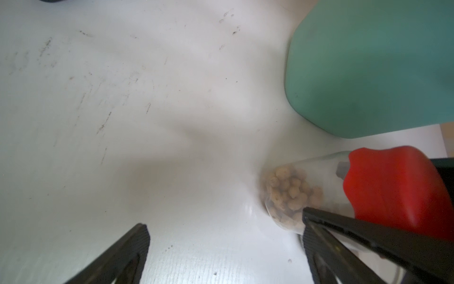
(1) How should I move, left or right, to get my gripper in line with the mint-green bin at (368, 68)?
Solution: Confirmed: right.
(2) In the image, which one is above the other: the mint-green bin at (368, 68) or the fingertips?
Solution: The mint-green bin at (368, 68) appears above the fingertips in the image.
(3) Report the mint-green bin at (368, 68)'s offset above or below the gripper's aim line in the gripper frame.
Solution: Go 7.7cm up.
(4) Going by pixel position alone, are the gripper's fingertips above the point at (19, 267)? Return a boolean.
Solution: True.
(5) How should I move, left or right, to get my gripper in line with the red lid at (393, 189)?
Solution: Confirmed: right.
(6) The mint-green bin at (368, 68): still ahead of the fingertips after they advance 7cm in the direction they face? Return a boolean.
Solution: True
